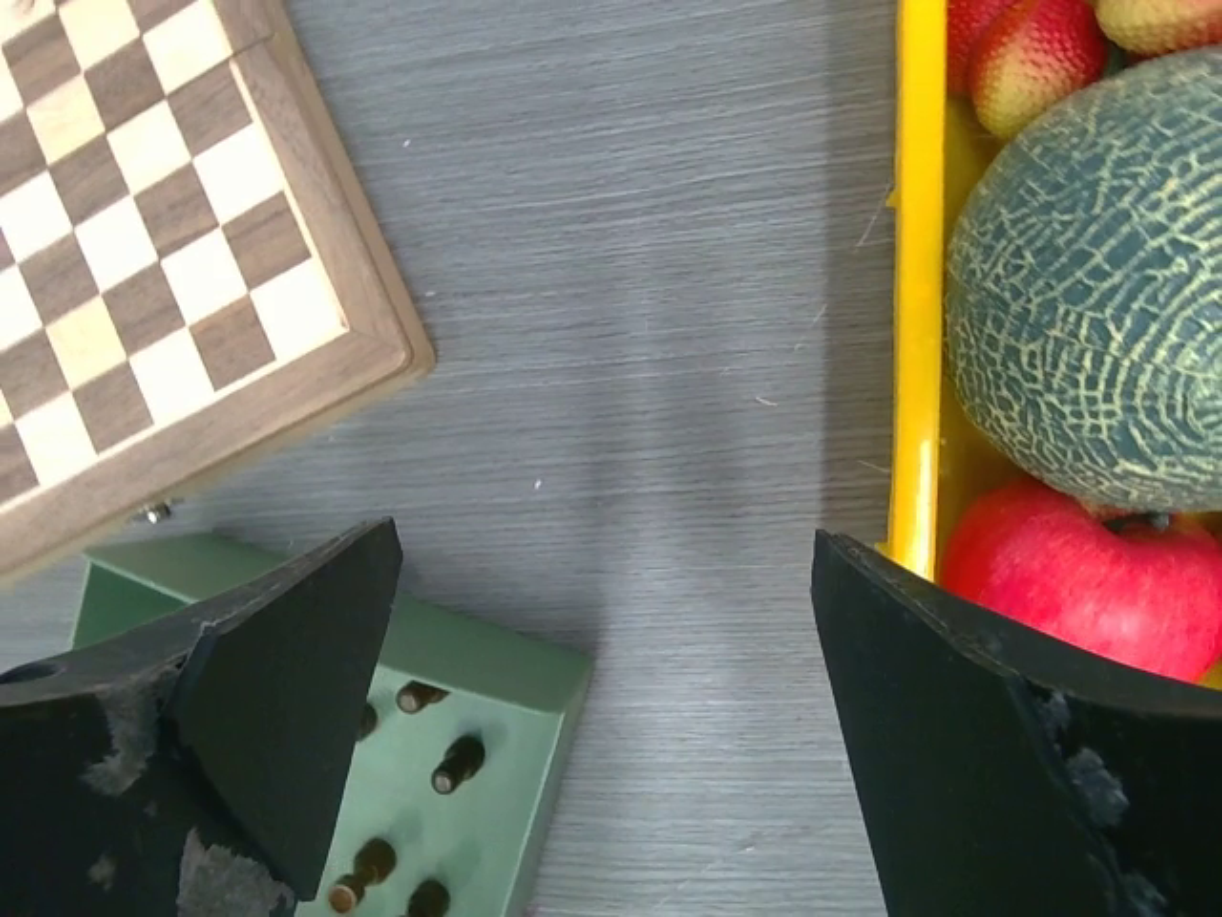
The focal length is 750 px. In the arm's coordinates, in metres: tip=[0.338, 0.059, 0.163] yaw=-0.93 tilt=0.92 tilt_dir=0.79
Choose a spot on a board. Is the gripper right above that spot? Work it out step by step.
Board: pixel (205, 300)
Where the gripper would land: (678, 516)
Offset right in the image ≈ -0.187 m
Offset up in the image ≈ 0.083 m
Image right, in the arm's axes = (cos(yaw), sin(yaw)) = (cos(-0.93), sin(-0.93)) = (0.598, -0.802)
Image up, in the arm's axes = (-sin(yaw), cos(yaw)) = (0.802, 0.598)
Move = offset right × image right + offset up × image up = -0.187 × (0.598, -0.802) + 0.083 × (0.802, 0.598) = (-0.045, 0.200) m
Target = tip + move = (0.338, 0.059) + (-0.045, 0.200) = (0.293, 0.259) m
Distance to move = √((-0.045)² + 0.200²) = 0.205 m
Lined up (within 0.02 m)? 0.205 ≥ 0.02, so no
